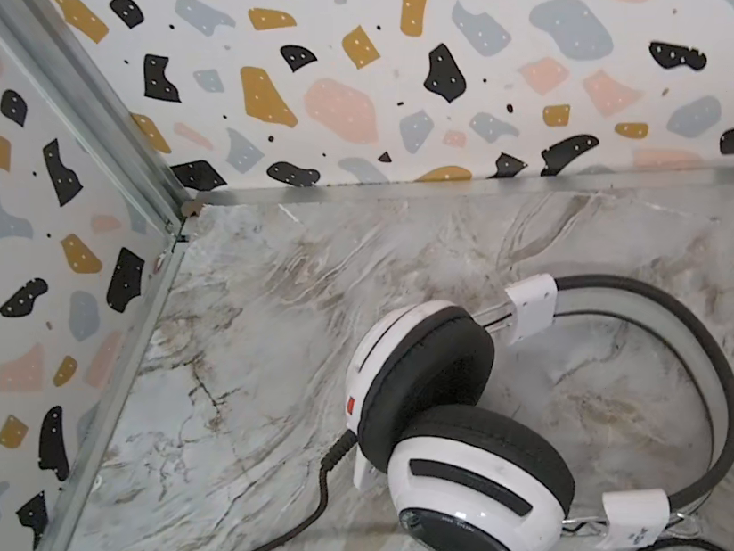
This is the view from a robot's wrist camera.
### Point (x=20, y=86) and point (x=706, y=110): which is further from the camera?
point (x=20, y=86)

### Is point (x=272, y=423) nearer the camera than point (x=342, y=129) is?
yes

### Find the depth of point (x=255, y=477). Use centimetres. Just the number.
41.5

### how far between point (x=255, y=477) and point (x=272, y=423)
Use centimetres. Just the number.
3.8

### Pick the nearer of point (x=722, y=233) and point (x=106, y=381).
point (x=722, y=233)

